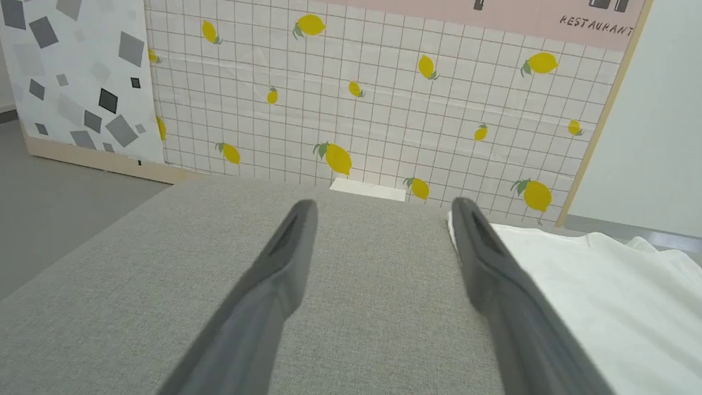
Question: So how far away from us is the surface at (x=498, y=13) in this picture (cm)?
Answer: 78.6 cm

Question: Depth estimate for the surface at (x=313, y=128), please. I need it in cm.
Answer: 101.7 cm

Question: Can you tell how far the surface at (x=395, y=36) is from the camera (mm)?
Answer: 856 mm

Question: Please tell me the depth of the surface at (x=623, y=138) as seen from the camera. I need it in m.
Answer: 1.000 m

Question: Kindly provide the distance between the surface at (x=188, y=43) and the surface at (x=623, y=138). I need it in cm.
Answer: 132.8 cm

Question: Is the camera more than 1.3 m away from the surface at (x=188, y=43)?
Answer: no

